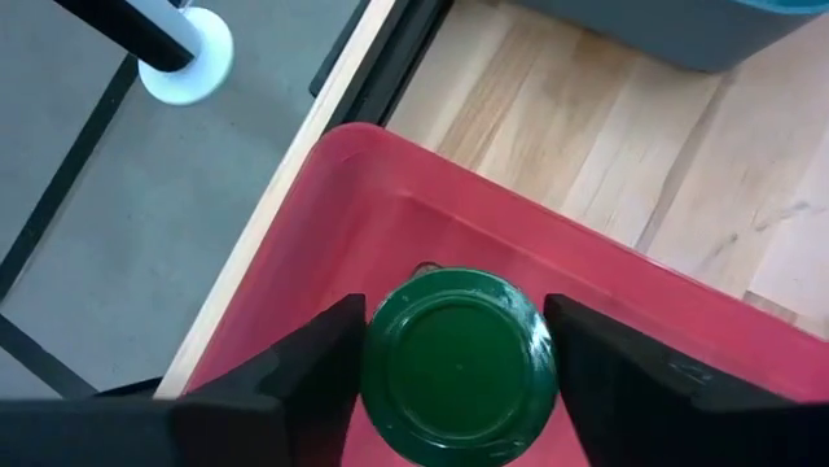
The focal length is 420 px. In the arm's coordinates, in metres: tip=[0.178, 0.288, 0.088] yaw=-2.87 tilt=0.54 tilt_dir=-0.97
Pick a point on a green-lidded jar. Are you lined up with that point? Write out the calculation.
Green-lidded jar: pixel (456, 363)
Where the gripper would land: (456, 310)
Gap right in the image ≈ 0.002 m
Gap up in the image ≈ -0.011 m
Image right, in the arm's axes = (cos(yaw), sin(yaw)) = (cos(-2.87), sin(-2.87)) = (-0.963, -0.268)
Image up, in the arm's axes = (-sin(yaw), cos(yaw)) = (0.268, -0.963)
Move = gap right * image right + gap up * image up = 0.002 * (-0.963, -0.268) + (-0.011) * (0.268, -0.963) = (-0.005, 0.010) m
New position = tip + move = (0.178, 0.288) + (-0.005, 0.010) = (0.173, 0.298) m
Length of the move = sqrt((-0.005)^2 + 0.010^2) = 0.011 m
Lined up (within 0.02 m)? 0.011 < 0.02, so yes
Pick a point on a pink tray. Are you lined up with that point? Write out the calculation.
Pink tray: pixel (428, 222)
Where the gripper would land: (456, 310)
Gap right in the image ≈ -0.024 m
Gap up in the image ≈ 0.042 m
Image right, in the arm's axes = (cos(yaw), sin(yaw)) = (cos(-2.87), sin(-2.87)) = (-0.963, -0.268)
Image up, in the arm's axes = (-sin(yaw), cos(yaw)) = (0.268, -0.963)
Move = gap right * image right + gap up * image up = -0.024 * (-0.963, -0.268) + 0.042 * (0.268, -0.963) = (0.034, -0.034) m
New position = tip + move = (0.178, 0.288) + (0.034, -0.034) = (0.212, 0.254) m
Length of the move = sqrt(0.034^2 + (-0.034)^2) = 0.048 m
Lined up (within 0.02 m)? 0.048 >= 0.02, so no
